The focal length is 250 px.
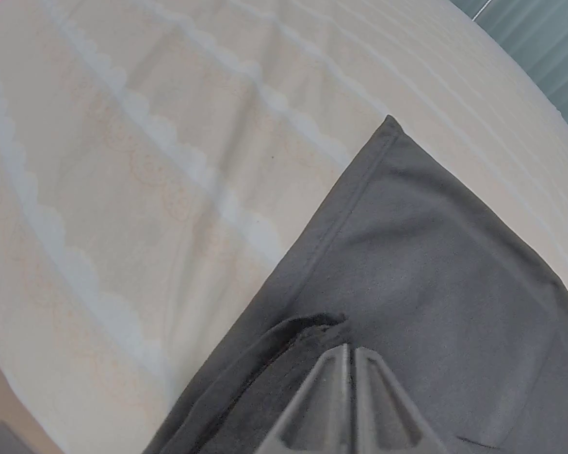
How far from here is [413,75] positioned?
23.4 centimetres

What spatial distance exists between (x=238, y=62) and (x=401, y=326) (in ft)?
0.680

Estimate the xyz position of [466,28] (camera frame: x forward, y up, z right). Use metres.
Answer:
(0.491, 0.611, 0.501)

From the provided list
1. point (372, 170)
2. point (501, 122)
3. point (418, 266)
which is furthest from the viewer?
point (501, 122)

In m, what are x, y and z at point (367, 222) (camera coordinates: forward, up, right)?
(0.142, 0.002, 0.049)

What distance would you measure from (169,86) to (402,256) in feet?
0.606

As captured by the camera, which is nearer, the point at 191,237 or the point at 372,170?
the point at 191,237

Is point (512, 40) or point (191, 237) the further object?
point (512, 40)

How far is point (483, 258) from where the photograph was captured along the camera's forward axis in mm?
144

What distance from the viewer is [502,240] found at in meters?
0.152

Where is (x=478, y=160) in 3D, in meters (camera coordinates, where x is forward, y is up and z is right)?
(0.205, 0.072, 0.199)

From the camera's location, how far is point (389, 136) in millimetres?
171

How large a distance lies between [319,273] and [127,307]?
90 millimetres

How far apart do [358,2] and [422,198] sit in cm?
35.1

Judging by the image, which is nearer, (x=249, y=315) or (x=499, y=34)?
(x=249, y=315)

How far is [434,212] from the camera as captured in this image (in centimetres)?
15.7

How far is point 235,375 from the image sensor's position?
95mm

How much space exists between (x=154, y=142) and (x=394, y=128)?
0.165 m

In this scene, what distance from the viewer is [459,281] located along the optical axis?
13.3 centimetres

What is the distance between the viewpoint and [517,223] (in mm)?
183

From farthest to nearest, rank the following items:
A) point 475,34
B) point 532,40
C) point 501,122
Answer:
point 532,40
point 475,34
point 501,122

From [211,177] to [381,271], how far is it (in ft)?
0.347

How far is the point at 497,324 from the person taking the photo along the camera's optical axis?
0.126m
